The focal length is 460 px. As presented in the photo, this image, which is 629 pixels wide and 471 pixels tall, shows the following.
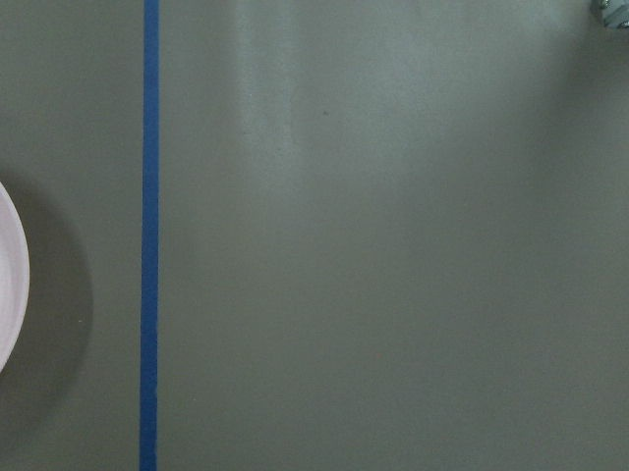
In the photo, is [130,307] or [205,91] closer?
[130,307]

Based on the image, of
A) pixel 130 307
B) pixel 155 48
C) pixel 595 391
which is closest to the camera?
pixel 130 307

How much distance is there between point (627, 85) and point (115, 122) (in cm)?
41.1

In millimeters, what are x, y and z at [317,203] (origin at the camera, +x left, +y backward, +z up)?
(-2, -318, 24)

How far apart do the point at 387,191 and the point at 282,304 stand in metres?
0.111

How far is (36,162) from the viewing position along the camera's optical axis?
28.3 centimetres

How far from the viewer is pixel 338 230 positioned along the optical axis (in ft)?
1.043

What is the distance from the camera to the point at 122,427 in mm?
272

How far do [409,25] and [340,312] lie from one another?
22.8 cm

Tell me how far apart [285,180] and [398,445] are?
0.195 metres

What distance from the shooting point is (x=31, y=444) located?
26.0 centimetres

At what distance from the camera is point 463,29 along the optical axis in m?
0.363

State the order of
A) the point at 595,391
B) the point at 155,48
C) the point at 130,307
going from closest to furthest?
the point at 130,307 → the point at 155,48 → the point at 595,391

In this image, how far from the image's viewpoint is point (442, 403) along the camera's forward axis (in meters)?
0.314

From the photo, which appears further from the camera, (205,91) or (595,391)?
(595,391)

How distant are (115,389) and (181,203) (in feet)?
0.395

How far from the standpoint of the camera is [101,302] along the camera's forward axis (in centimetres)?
27.8

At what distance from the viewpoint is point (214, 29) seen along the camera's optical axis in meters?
0.321

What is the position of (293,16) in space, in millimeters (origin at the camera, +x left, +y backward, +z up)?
(16, -335, 163)

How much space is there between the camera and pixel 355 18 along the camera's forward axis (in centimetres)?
34.5

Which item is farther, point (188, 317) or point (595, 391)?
point (595, 391)

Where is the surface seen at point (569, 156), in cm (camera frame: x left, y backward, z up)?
(-20.4, -36.5, 6.5)

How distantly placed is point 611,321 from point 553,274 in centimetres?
6.0
